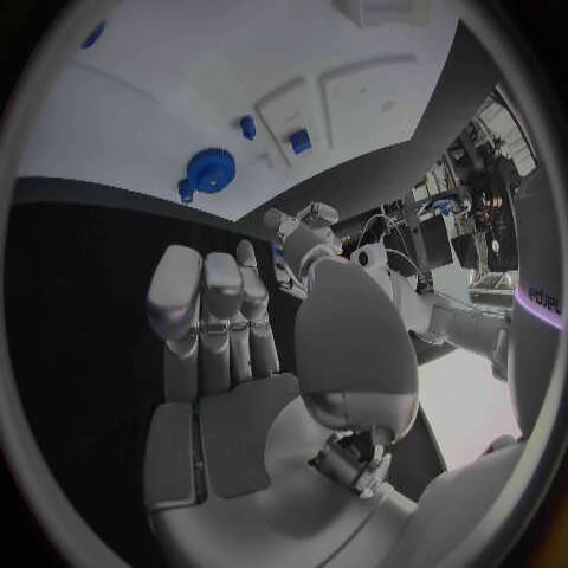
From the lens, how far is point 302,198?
358 millimetres

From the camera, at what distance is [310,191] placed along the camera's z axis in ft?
1.089

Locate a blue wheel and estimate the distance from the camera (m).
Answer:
[212, 169], 0.157 m

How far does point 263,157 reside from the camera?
193 mm

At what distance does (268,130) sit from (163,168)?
0.419 ft

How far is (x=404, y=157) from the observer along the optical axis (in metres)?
0.250

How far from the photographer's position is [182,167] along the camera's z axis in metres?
0.154

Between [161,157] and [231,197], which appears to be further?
[231,197]

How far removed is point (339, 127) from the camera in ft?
0.530

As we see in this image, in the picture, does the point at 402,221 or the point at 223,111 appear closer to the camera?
the point at 223,111

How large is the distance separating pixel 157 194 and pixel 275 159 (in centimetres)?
17.1

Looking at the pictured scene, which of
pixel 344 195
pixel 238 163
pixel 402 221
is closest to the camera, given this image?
pixel 238 163

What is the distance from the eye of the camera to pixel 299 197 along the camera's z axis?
13.64 inches

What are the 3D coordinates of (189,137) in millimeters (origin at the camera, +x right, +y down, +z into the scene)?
(-93, -121, 124)

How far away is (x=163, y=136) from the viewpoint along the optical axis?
106mm

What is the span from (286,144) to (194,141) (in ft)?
0.362

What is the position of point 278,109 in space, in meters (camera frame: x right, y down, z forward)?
(-0.001, -0.137, 0.122)

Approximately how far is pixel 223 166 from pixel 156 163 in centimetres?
7.9
